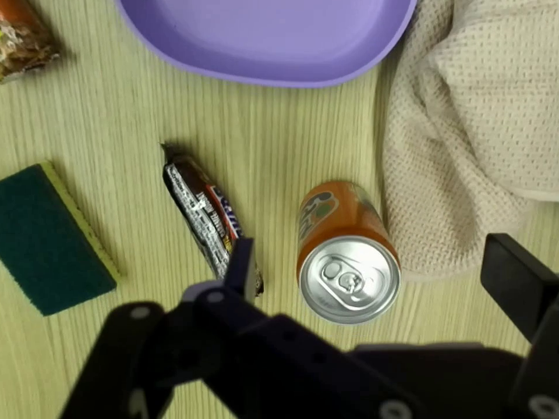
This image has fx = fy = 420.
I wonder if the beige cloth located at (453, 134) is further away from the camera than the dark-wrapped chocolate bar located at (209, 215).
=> No.
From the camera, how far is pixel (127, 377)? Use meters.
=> Approx. 0.084 m.
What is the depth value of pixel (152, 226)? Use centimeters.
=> Approx. 33.4 cm.
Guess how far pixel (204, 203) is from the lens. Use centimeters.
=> Approx. 29.9 cm.
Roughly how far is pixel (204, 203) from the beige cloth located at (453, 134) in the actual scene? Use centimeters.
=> Approx. 17.1 cm.
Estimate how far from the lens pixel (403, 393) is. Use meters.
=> Approx. 0.071 m.
